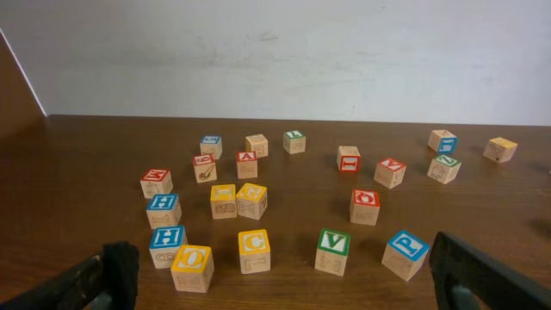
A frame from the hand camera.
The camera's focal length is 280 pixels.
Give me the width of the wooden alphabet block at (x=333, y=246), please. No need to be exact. Maybe 1in.
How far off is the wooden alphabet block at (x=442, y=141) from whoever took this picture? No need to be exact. The wooden alphabet block at (x=442, y=141) sits about 19in away.
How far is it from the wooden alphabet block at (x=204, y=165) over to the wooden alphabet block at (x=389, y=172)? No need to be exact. About 11in, straight-line.
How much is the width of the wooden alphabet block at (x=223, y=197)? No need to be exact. 1in
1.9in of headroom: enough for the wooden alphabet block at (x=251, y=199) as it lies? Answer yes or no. yes
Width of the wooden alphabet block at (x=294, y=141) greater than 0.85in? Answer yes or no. yes
